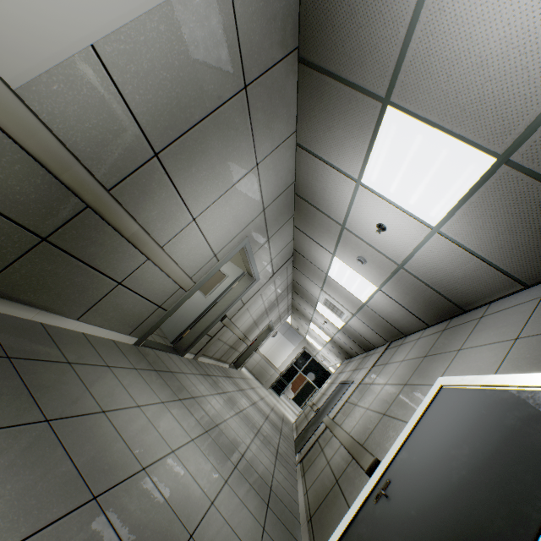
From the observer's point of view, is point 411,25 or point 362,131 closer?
point 411,25

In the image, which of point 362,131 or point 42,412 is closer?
point 42,412

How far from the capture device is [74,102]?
60.5 inches

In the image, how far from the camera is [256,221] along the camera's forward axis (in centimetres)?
412

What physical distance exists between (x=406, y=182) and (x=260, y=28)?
1.87 metres

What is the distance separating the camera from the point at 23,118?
1.37 metres

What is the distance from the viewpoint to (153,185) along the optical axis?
2.29 metres

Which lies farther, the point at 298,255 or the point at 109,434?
the point at 298,255

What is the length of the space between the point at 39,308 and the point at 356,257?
161 inches

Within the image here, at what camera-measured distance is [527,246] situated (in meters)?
2.34

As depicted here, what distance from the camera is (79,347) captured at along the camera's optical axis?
246cm

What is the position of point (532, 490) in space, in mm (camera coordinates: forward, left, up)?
(1253, -1212, -1020)

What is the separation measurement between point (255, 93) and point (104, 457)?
9.93 ft

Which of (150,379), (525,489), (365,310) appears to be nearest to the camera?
(525,489)

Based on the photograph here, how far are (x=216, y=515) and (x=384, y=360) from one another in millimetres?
4449

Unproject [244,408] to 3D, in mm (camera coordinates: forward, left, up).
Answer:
(5965, 569, -3048)

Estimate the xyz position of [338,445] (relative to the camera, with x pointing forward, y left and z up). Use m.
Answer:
(4.18, -1.05, -2.69)

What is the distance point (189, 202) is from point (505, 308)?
3.38 meters

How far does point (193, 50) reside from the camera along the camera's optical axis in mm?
1843

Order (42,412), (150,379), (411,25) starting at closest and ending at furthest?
(42,412), (411,25), (150,379)

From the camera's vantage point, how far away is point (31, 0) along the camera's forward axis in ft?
3.86

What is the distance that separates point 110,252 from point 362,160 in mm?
2688

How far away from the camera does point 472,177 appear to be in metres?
2.24
